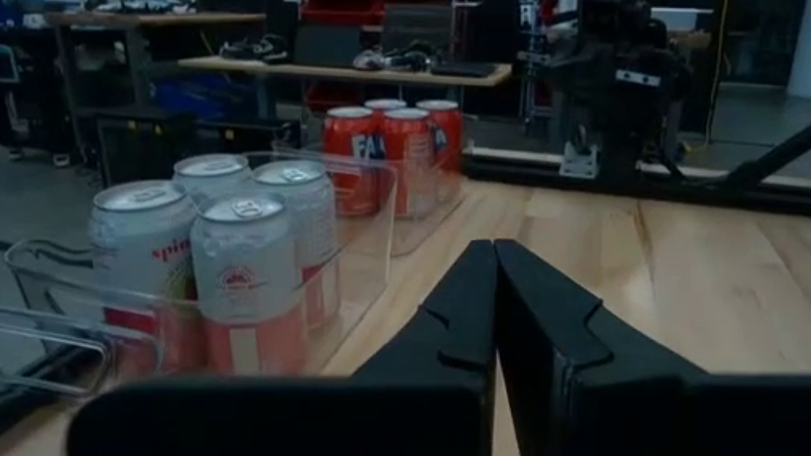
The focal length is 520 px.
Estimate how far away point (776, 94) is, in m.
4.56
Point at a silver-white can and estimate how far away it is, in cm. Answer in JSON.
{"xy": [213, 176], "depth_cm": 38.0}
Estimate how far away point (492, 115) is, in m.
4.12
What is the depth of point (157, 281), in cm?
32.3
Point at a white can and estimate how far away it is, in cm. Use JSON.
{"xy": [245, 266], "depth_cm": 30.2}
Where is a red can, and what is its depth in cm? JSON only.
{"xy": [445, 115], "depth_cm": 64.5}
